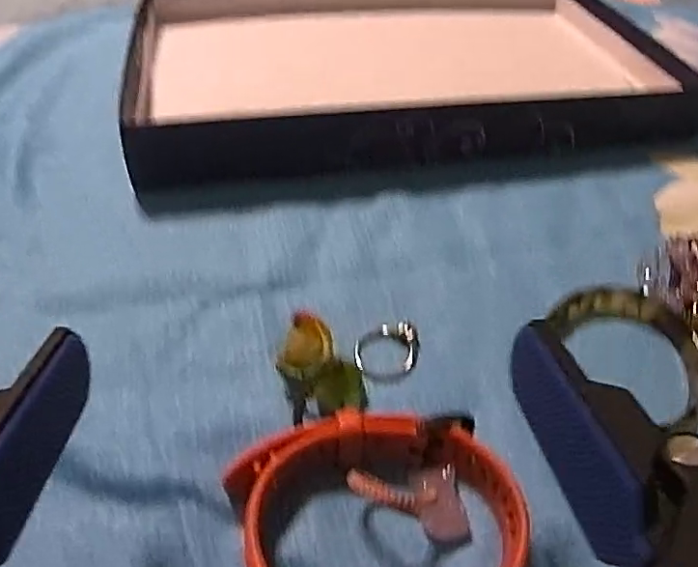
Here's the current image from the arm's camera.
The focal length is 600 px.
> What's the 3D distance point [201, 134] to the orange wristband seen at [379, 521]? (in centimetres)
15.2
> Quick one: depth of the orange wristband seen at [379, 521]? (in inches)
5.7
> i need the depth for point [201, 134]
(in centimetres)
21.6
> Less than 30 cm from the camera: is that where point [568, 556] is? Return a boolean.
true
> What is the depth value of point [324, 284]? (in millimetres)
201
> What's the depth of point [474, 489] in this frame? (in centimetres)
15.2
